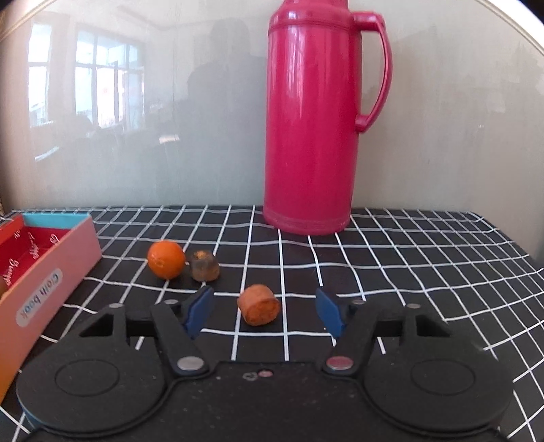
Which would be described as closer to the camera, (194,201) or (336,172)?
(336,172)

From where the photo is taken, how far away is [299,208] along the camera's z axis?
1.078 ft

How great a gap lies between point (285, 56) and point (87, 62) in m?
0.409

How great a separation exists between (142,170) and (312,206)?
323 millimetres

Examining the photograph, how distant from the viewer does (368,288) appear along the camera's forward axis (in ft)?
0.780

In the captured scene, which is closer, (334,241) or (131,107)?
(334,241)

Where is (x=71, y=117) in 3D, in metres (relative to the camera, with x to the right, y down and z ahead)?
(-0.410, -0.237, 0.372)

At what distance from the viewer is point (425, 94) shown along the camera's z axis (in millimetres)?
350

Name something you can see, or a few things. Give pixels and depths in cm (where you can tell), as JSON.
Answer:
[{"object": "orange chunk", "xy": [259, 305], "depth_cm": 18.5}, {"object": "box", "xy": [51, 272]}, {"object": "tangerine", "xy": [166, 259], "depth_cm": 22.8}, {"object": "tall pink thermos", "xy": [309, 119], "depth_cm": 28.1}]

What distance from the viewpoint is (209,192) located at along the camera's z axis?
448 mm

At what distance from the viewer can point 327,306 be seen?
0.104 meters

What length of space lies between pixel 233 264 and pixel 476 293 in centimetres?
29.2

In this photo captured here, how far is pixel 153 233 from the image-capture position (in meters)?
0.333

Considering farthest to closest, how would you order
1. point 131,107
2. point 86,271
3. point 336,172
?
point 131,107
point 336,172
point 86,271

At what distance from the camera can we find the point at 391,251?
301 millimetres

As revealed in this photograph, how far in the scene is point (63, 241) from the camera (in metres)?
0.195

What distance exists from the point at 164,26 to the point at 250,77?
0.637ft

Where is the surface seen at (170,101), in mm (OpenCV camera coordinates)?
(-167, -224, 375)
